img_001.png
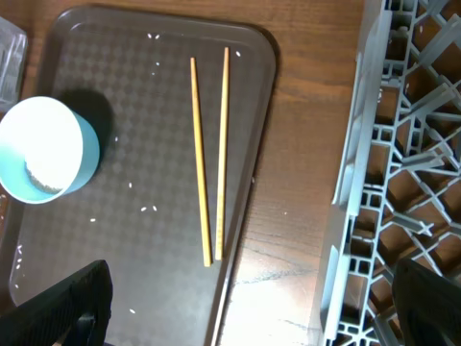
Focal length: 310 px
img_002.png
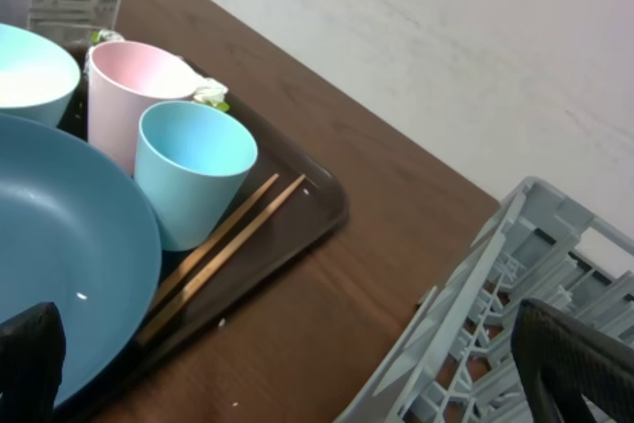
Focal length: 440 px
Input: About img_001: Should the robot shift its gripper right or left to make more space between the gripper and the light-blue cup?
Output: right
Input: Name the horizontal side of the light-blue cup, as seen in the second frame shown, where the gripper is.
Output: right
